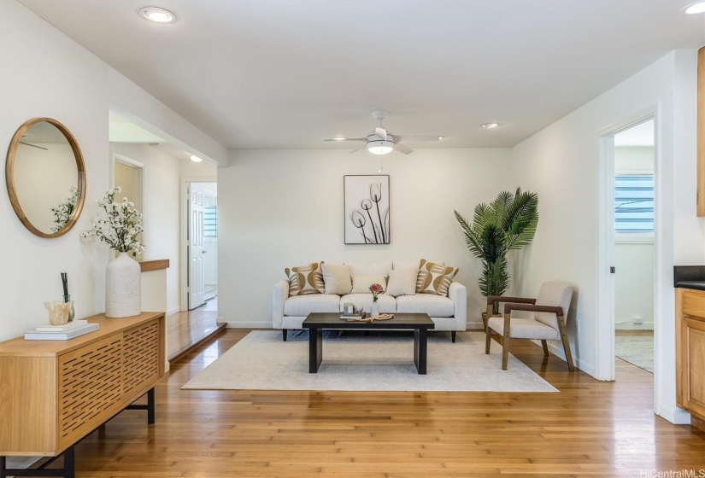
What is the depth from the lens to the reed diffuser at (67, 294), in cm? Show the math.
Opposite edges: (62, 272), (72, 321)
Actual size across the view ≈ 28.7 cm
Apparent size = √((72 - 62)² + (321 - 272)²) = 50 px
Focal length ≈ 430 px
Depth = focal length · actual size / apparent size = 430 · 28.7 / 50 = 246.8 cm
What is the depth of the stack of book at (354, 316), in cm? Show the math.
Opposite edges: (339, 318), (366, 315)
Actual size across the view ≈ 26.9 cm
Apparent size = √((366 - 339)² + (318 - 315)²) = 27 px
Depth = focal length · actual size / apparent size = 430 · 26.9 / 27 = 428.4 cm
